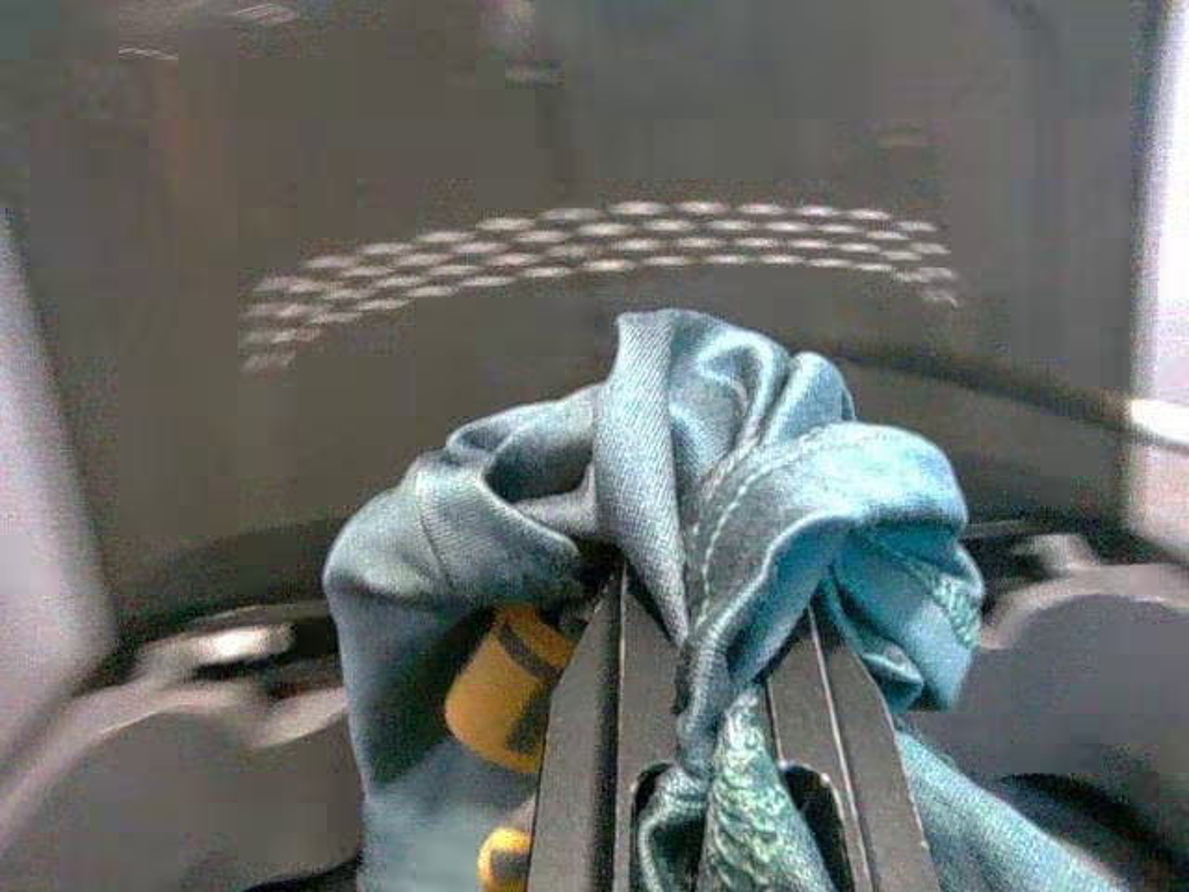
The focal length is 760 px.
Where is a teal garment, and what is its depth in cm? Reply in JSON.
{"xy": [719, 459], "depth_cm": 9.1}
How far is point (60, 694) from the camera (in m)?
0.260
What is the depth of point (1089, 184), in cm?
27.5
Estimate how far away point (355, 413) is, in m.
0.272
